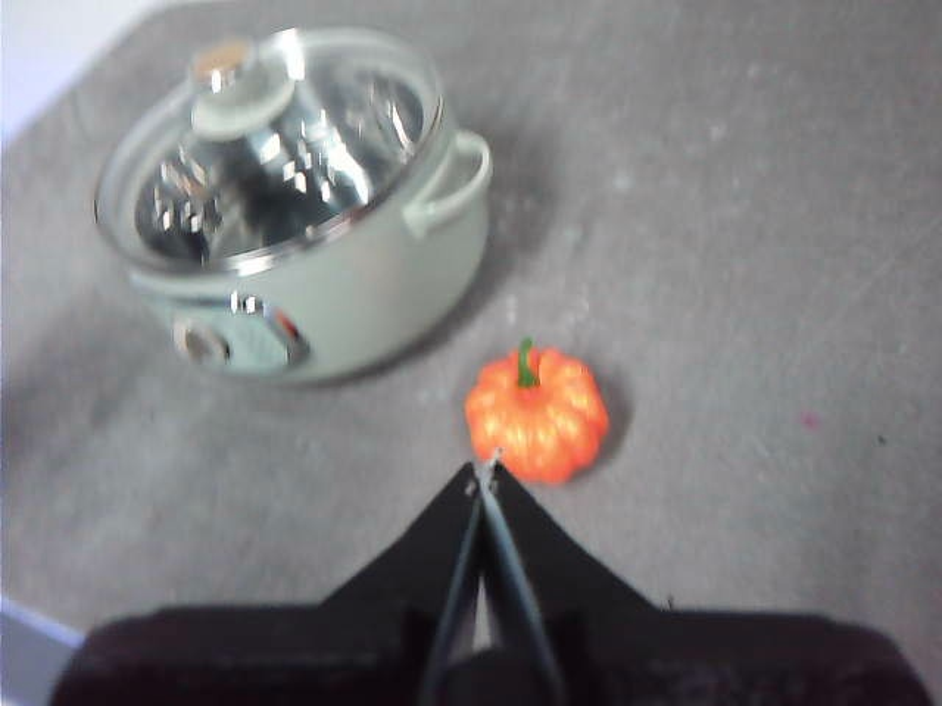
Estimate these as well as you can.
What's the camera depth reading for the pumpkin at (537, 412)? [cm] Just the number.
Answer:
36.7
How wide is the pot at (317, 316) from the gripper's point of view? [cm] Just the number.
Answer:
22.4
